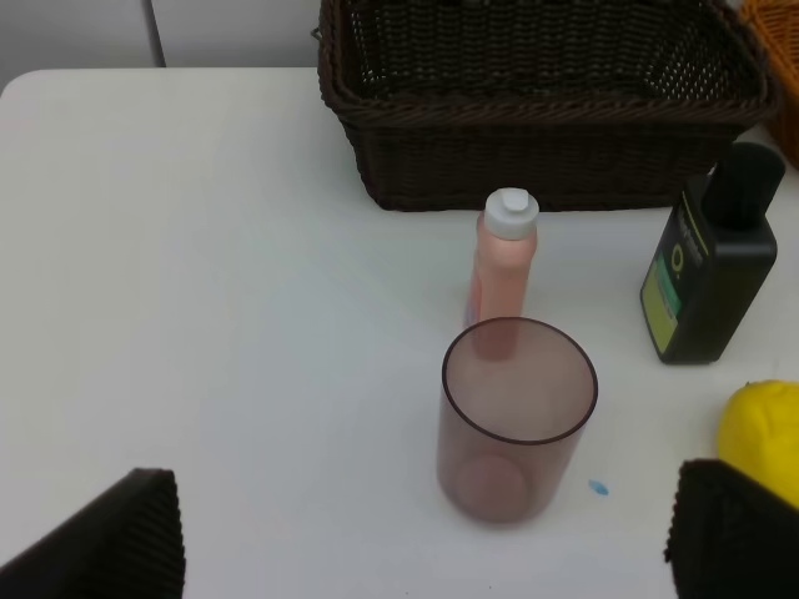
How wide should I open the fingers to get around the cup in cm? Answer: 6.5 centimeters
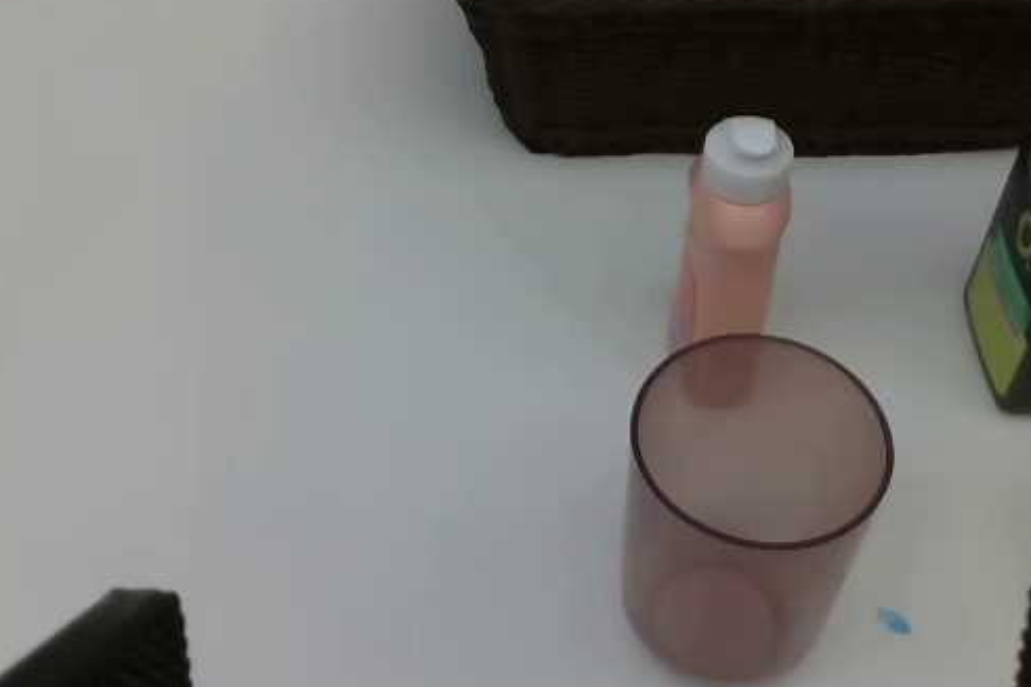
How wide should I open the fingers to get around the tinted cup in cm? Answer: 6.5 centimeters
